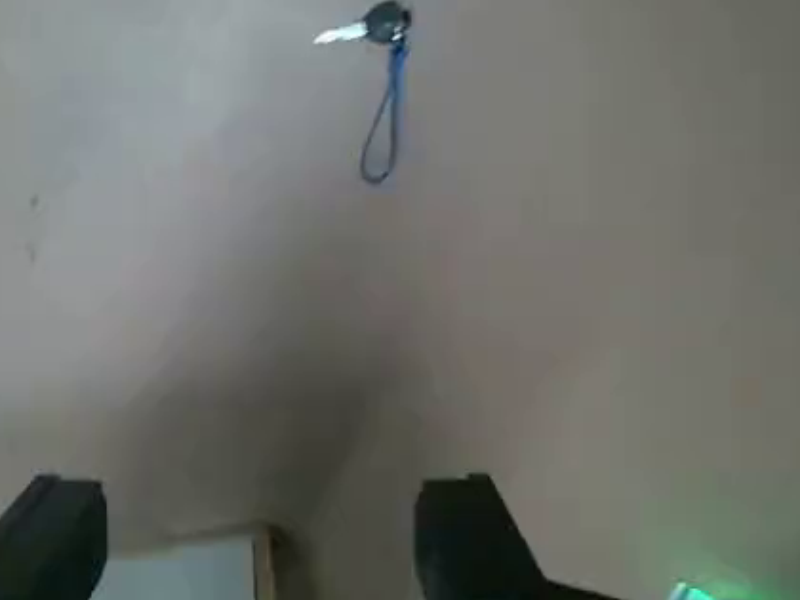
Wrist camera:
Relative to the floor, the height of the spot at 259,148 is 0 cm.
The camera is 52 cm above the floor.
